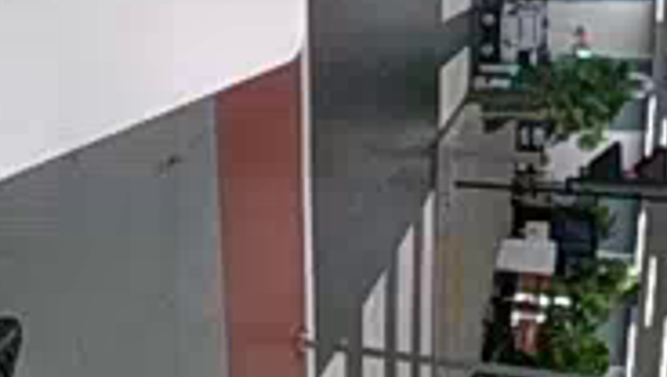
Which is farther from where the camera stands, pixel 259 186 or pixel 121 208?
pixel 259 186

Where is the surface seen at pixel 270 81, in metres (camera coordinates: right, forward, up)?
(-0.235, 2.876, 0.394)

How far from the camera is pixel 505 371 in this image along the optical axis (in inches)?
123.89

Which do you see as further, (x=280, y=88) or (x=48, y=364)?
(x=280, y=88)

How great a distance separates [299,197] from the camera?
10.792 feet

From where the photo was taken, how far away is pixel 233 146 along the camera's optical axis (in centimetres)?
258.6

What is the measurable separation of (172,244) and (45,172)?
628 millimetres

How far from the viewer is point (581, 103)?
29.416 ft

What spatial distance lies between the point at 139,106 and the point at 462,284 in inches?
331.31

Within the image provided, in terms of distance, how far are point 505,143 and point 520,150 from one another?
399 mm

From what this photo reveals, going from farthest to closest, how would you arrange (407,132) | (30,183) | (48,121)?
(407,132)
(30,183)
(48,121)

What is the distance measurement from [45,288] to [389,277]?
3778mm

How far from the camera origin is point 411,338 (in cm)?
615.3

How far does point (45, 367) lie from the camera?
1667 mm

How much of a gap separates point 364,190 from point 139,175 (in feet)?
8.373

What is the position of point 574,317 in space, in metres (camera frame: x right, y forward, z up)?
(3.903, 12.992, -2.079)

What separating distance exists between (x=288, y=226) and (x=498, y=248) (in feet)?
31.596

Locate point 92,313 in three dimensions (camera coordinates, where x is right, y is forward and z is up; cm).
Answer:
(-55.9, 182.6, -28.8)

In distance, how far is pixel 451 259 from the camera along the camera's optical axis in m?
7.741

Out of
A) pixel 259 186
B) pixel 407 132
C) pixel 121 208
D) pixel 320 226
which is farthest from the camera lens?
pixel 407 132

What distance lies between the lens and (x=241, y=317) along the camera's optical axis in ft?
9.099

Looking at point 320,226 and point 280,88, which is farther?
point 320,226

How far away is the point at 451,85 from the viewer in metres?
7.552
